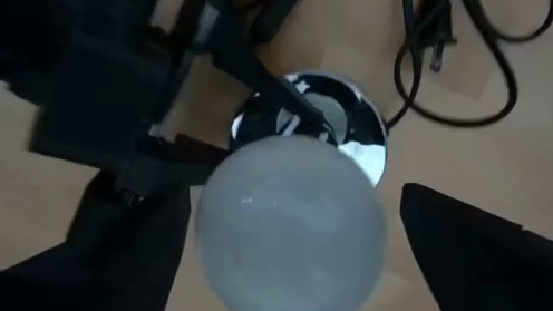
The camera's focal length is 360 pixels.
the lightbulb left/right of gripper = Left
the lightbulb vertical misalignment, end effector frame = Down 0.6 cm
